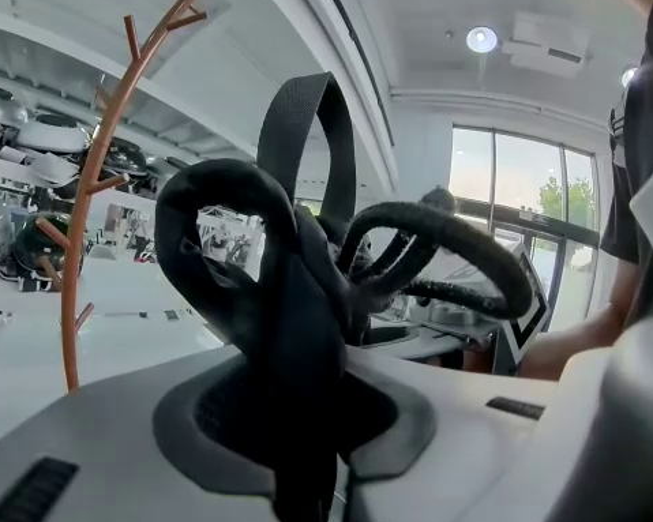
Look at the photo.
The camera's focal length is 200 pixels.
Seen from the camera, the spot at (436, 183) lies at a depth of 3.87 m.
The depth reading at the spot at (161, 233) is 0.07 m.
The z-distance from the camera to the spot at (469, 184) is 3.83 m.
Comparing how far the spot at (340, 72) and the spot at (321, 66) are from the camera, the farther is the spot at (340, 72).
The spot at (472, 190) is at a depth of 3.82 m.
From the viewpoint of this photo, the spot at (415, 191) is 3.98 m away.
